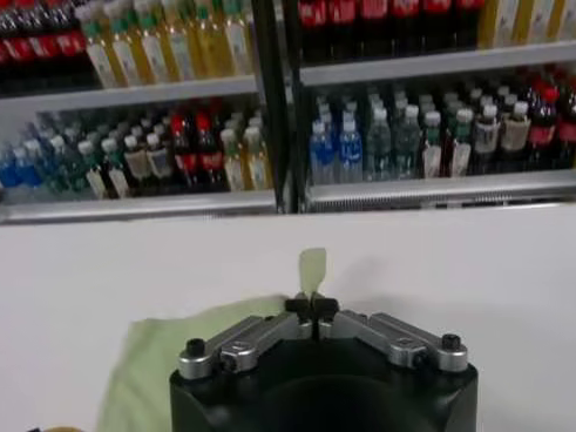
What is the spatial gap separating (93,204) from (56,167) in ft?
0.515

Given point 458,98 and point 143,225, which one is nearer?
point 143,225

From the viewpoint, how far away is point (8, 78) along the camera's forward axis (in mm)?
1073

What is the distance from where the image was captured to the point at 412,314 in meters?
0.240

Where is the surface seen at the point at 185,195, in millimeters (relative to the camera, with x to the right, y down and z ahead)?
(-301, -61, 1161)

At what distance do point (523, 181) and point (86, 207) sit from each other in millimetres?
1242

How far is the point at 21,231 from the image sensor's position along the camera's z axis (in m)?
0.365

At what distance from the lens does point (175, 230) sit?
13.30 inches

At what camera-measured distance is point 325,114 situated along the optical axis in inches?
43.16

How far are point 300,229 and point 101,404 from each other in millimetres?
180

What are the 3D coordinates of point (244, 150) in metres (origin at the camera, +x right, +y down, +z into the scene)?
(-0.122, -0.184, 1.109)

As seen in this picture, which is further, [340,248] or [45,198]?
[45,198]

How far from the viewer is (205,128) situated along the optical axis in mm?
1082

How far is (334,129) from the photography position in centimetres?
107.7

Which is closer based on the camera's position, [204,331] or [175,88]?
[204,331]

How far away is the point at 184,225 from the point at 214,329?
119 mm

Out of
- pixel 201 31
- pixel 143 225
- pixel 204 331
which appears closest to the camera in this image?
pixel 204 331

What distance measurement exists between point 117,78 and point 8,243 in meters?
0.804

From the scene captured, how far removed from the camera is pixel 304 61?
95.5 centimetres

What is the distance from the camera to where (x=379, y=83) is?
1.163 metres

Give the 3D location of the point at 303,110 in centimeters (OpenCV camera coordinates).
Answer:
(4.0, -27.3, 101.3)

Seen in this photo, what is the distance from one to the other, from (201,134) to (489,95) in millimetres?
805

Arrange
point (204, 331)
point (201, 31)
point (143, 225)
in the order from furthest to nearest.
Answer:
point (201, 31) → point (143, 225) → point (204, 331)
